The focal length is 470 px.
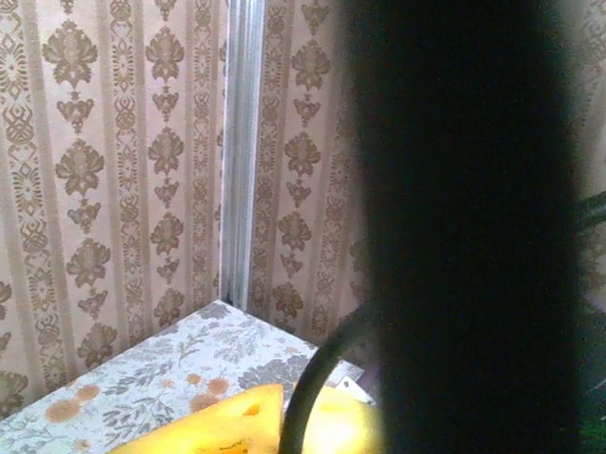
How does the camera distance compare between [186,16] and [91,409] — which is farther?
[186,16]

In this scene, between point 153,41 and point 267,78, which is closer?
point 153,41

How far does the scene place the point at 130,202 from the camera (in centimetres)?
66.4

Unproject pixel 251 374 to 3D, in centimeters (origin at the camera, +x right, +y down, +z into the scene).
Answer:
(-7.6, 21.8, 69.3)

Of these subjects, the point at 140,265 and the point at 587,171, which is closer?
the point at 587,171

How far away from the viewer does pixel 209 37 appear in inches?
27.57

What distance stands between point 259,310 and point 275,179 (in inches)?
10.51

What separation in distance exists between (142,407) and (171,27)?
0.513 metres

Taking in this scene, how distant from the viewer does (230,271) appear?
0.886m

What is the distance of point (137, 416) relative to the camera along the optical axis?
59.4 cm

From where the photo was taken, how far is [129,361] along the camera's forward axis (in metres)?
0.688

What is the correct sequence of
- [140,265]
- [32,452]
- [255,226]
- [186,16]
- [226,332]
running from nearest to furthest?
[32,452] < [186,16] < [140,265] < [226,332] < [255,226]

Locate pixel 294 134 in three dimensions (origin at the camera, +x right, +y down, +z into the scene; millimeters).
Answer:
(-14, -148, 756)

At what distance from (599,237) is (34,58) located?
670 millimetres

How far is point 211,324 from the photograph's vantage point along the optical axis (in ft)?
2.612

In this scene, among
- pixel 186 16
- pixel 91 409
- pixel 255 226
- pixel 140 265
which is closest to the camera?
pixel 91 409

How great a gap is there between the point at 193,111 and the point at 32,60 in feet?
0.833

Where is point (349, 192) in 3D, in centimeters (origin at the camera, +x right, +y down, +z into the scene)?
(7.0, -5.3, 73.0)

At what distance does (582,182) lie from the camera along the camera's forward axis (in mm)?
561

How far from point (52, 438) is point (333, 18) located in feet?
2.155

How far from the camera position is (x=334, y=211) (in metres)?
0.754

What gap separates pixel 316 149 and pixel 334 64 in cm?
12.9

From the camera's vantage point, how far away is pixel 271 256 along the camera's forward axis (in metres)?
0.854
